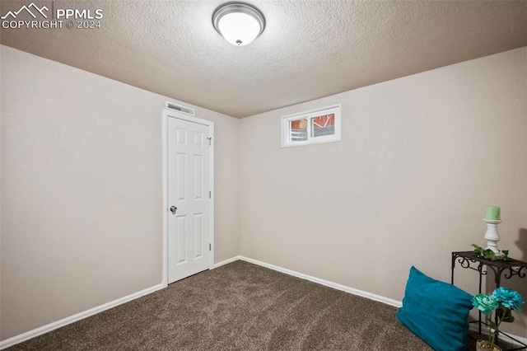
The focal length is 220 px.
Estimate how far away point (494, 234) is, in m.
1.81
